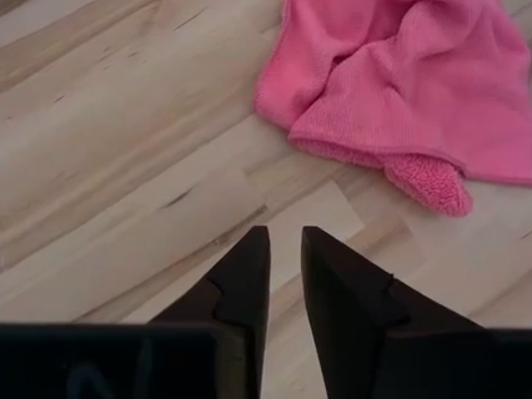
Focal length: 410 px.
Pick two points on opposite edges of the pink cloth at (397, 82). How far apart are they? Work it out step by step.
Real size: about 20.3 cm
Edges: (259, 82), (527, 82)
Apparent size = 527 - 259 = 268 px
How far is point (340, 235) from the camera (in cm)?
28.8
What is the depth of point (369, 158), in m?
0.277
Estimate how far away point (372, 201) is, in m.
0.292
